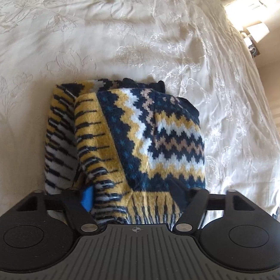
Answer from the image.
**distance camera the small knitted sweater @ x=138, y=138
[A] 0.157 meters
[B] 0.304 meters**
A

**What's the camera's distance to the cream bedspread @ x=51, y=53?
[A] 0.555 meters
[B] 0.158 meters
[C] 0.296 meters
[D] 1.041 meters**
B

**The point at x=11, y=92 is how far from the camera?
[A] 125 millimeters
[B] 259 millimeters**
A

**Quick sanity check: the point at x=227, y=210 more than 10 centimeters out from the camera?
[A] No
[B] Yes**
A

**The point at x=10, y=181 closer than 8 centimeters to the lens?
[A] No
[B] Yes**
A

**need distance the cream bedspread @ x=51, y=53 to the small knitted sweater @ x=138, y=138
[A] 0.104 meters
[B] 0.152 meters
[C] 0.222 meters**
B

